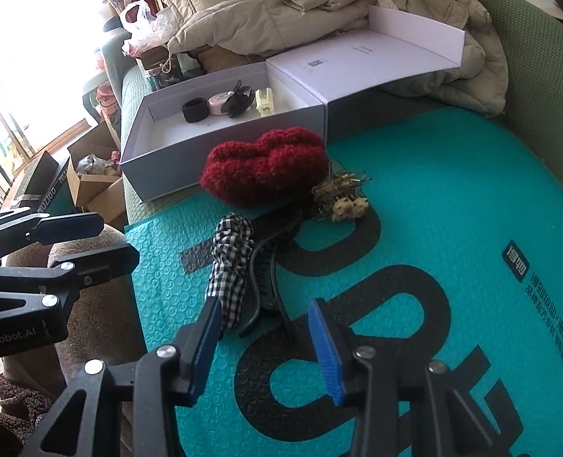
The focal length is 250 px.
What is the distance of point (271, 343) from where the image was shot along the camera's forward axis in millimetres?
157

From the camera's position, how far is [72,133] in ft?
4.847

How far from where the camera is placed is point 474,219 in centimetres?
20.4

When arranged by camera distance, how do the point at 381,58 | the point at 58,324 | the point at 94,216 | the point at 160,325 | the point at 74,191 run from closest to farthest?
the point at 58,324 → the point at 94,216 → the point at 160,325 → the point at 381,58 → the point at 74,191

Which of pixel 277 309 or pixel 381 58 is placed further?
pixel 381 58

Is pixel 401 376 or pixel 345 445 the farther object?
pixel 345 445

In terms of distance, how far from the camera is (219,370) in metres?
0.147

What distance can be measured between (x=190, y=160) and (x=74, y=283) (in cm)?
17.9

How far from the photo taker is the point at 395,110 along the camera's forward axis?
33.5 cm

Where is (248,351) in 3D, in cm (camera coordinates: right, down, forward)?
(-2.2, 8.3, 15.5)

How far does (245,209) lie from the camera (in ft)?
0.751

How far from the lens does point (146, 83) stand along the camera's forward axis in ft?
1.821

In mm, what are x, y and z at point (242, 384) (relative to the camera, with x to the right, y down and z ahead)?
(-25, 103, 141)

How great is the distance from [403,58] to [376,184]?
199 mm

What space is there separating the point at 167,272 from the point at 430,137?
35.7 centimetres

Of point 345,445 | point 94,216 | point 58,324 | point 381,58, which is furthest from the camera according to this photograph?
point 381,58

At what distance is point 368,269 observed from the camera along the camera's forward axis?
18.7 cm

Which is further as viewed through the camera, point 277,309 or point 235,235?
point 235,235

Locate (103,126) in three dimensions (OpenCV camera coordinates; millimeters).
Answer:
(-664, -397, 717)

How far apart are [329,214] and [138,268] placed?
0.577ft

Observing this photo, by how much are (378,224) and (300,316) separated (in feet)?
0.349

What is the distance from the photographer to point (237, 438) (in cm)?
11.7

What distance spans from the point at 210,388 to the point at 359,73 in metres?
0.347
